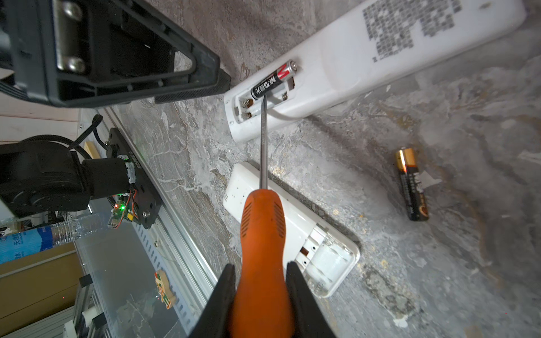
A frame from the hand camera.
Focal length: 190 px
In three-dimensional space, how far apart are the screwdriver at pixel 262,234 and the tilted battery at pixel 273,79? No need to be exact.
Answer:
108 millimetres
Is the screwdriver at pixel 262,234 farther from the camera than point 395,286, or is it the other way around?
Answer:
Point 395,286
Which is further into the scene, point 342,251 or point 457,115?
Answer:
Point 342,251
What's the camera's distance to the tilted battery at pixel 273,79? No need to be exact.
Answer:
142 millimetres
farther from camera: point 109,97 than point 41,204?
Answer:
No
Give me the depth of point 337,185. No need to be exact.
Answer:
149 millimetres
